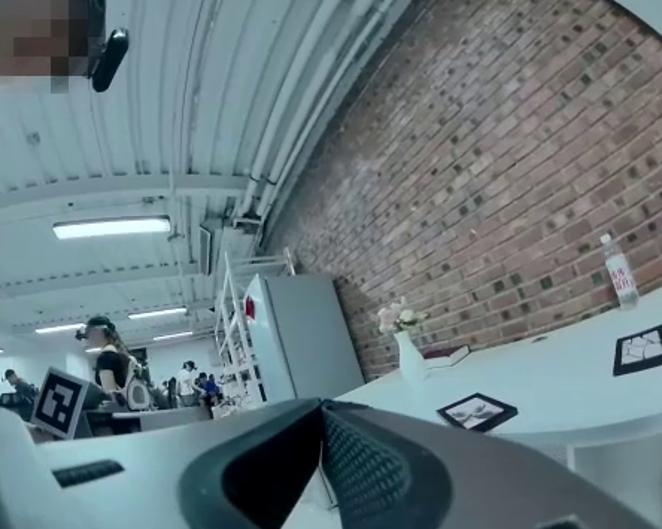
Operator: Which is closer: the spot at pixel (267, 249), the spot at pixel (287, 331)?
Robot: the spot at pixel (287, 331)
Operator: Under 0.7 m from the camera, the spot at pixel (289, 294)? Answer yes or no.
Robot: no
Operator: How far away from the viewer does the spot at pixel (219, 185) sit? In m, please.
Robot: 2.13 m
